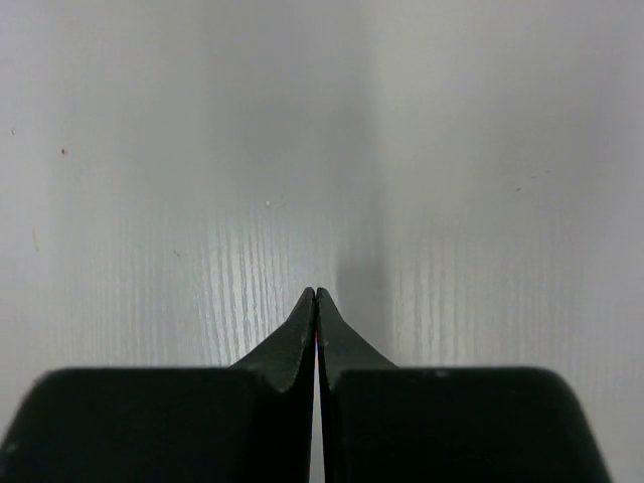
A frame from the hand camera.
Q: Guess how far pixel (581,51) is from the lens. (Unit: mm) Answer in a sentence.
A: I'd say 157 millimetres.
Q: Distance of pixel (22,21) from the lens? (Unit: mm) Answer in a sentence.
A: I'd say 186 millimetres.
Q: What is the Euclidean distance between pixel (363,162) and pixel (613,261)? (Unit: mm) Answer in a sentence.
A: I get 110 millimetres.
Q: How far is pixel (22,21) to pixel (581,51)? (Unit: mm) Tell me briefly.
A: Roughly 250 millimetres in a straight line.
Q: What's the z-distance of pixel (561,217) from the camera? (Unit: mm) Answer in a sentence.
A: That's 161 millimetres.
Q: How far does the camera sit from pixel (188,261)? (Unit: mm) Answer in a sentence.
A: It's 181 millimetres away.
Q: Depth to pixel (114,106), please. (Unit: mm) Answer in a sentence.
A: It's roughly 182 millimetres from the lens.
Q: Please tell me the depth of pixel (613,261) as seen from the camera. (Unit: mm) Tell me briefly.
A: Estimated at 159 millimetres.
